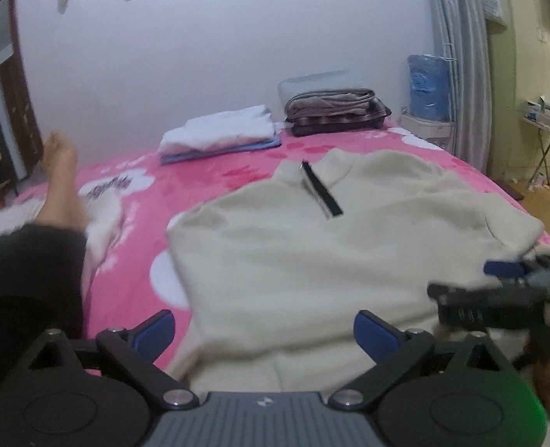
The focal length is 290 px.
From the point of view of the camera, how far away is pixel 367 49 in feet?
4.54

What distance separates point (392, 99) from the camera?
1546mm

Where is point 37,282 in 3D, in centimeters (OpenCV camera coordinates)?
(-24.9, 5.8, 22.1)

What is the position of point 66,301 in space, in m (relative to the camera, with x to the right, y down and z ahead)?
(-0.223, 0.080, 0.239)

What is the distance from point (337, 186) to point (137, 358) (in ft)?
1.21

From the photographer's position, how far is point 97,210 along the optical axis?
0.45 metres

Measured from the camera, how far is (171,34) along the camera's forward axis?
128.0 centimetres

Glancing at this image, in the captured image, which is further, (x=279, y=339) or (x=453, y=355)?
(x=279, y=339)

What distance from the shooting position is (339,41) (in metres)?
1.36

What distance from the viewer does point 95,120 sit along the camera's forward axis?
1.47 m

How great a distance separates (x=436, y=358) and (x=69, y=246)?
39.5 centimetres

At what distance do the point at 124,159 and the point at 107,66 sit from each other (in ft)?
3.36

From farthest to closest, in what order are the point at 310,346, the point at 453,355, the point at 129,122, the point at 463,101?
the point at 129,122
the point at 463,101
the point at 310,346
the point at 453,355

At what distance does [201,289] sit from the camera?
10.51 inches

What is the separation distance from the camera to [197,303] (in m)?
0.25

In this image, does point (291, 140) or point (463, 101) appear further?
point (463, 101)

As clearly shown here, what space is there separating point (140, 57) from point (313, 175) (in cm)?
151.6

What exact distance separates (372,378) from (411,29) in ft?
6.30

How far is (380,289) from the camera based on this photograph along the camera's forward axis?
0.25 metres

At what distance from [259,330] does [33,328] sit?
0.709ft

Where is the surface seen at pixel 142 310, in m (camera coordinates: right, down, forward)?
(-0.142, 0.092, 0.274)

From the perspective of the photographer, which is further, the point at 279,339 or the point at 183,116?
the point at 183,116

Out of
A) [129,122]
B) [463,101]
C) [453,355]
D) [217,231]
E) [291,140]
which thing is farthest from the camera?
[129,122]
